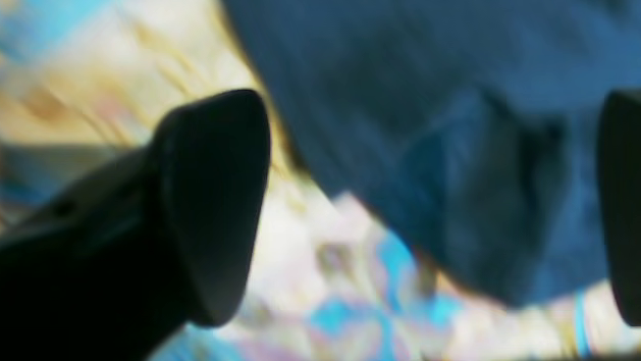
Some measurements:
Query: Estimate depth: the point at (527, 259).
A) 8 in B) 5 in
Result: A)
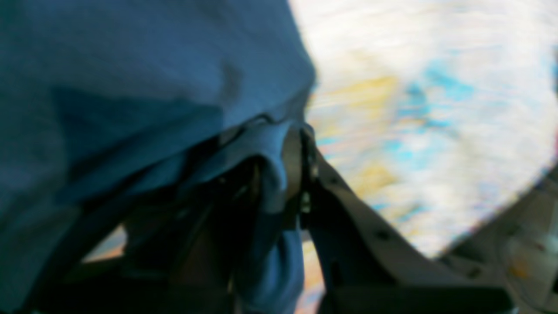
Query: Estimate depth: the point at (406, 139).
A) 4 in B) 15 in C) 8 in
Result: C)
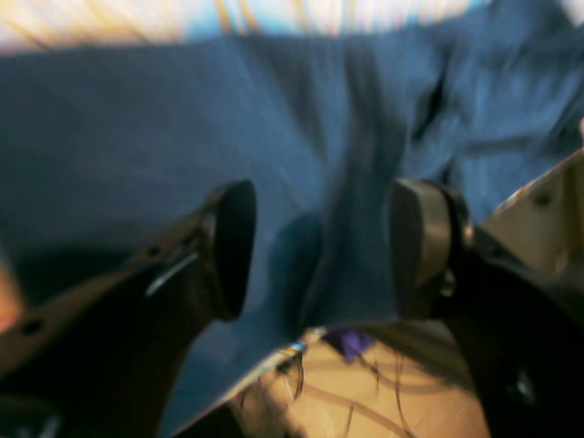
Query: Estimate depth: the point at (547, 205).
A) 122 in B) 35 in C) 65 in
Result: C)
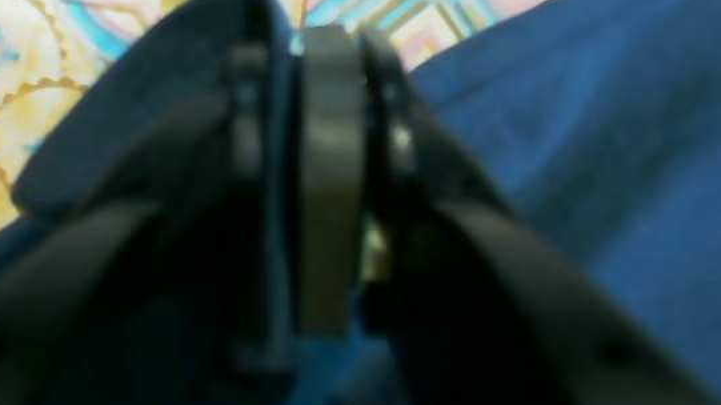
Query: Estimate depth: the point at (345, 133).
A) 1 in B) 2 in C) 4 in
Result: C)
